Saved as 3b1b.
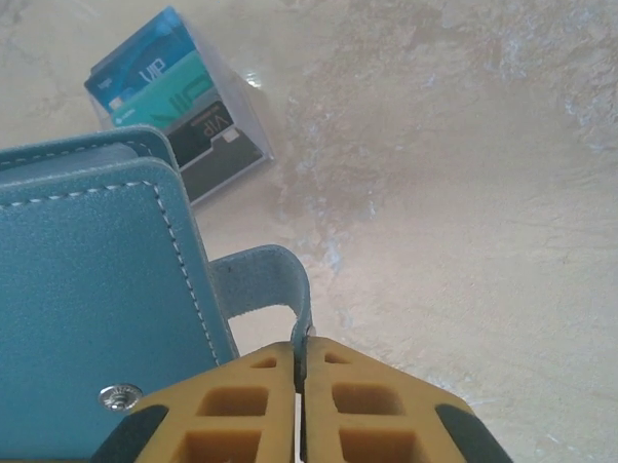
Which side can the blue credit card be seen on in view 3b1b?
left

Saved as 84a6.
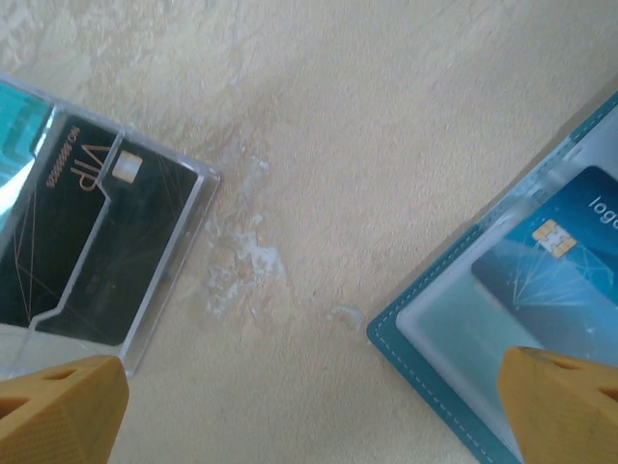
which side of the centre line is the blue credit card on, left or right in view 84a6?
right

